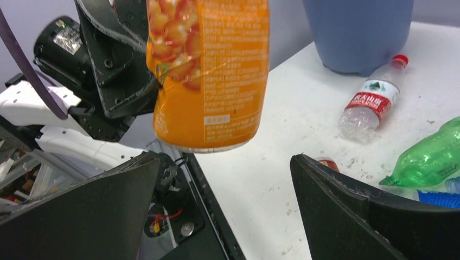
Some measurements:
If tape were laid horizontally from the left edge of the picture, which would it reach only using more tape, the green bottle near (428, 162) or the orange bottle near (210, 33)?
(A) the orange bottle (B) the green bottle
(B) the green bottle
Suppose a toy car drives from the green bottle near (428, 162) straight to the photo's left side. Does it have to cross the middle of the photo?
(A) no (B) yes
(B) yes
